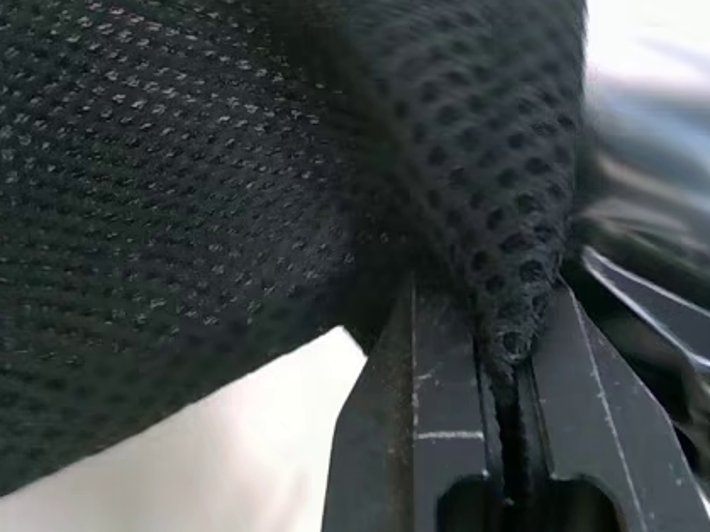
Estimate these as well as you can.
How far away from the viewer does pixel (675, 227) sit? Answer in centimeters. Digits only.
7.9
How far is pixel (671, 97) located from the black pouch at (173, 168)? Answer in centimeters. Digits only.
7.1
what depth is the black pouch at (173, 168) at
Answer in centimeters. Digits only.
9.3
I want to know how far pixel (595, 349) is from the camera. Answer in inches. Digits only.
2.6
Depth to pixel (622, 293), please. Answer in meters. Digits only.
0.077
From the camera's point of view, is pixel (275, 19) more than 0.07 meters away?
Yes
